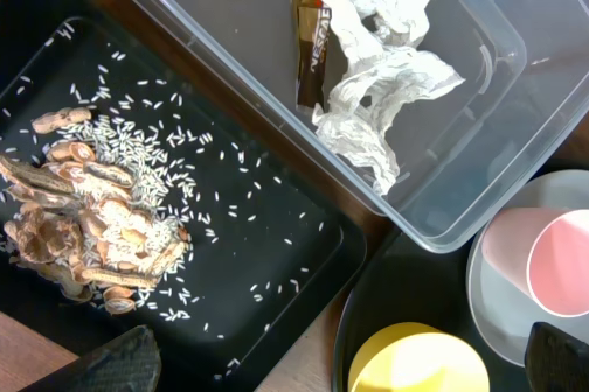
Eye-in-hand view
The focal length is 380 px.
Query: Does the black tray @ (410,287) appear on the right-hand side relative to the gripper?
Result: Yes.
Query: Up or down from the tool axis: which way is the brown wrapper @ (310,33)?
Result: up
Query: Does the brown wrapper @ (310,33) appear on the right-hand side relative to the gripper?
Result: No.
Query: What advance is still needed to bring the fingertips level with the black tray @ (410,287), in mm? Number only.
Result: 200
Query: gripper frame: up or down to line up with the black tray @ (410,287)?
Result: down
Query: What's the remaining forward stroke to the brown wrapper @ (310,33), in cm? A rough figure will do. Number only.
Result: 21
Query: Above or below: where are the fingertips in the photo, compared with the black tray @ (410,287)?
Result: Below.
